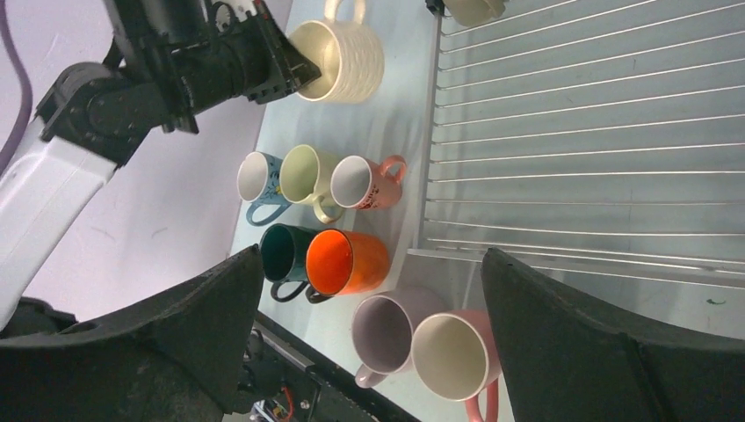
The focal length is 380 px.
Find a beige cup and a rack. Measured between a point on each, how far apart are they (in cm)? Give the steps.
Beige cup: at (340, 44), depth: about 41.5 cm
Rack: at (582, 163), depth: about 40.7 cm
Difference in the image plane: about 29.4 cm
Depth difference = 41.5 - 40.7 = 0.8 cm
Distance = sqrt(difference in the image plane^2 + depth difference^2) = sqrt(29.4^2 + 0.8^2) = 29.4 cm
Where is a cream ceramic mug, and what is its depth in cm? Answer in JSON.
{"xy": [308, 163], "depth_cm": 57.9}
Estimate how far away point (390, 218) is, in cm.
55.3
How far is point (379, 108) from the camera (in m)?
0.592
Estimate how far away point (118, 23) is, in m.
0.298
